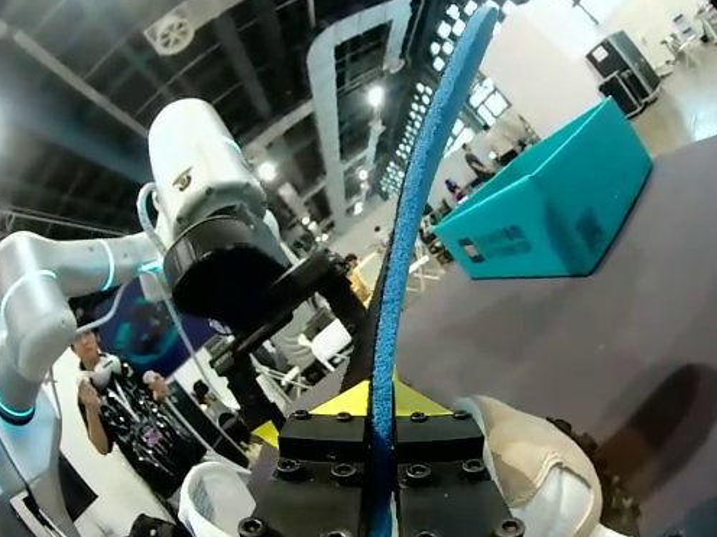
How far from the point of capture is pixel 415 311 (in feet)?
2.528

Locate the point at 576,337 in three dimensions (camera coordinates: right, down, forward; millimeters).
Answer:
(206, 66, 231)

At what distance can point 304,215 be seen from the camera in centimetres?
776.3

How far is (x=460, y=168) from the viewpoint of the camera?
22.155ft

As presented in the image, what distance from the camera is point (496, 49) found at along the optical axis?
4.372 metres

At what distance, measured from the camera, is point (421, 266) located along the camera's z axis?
4.112m

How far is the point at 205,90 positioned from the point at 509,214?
6.188 metres

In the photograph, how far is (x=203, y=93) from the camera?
4.550 m

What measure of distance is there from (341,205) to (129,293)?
6.630 meters

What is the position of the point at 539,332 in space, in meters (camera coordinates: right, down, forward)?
(0.198, 0.071, 0.287)

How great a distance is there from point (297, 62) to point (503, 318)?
6.548m

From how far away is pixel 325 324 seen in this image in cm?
253.0

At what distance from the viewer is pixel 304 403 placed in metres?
0.733

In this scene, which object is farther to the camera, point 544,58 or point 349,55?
point 349,55

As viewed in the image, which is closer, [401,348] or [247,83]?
[401,348]

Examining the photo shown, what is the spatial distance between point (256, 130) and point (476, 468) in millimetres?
7221

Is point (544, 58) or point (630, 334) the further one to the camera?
point (544, 58)

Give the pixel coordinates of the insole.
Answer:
[414, 176]
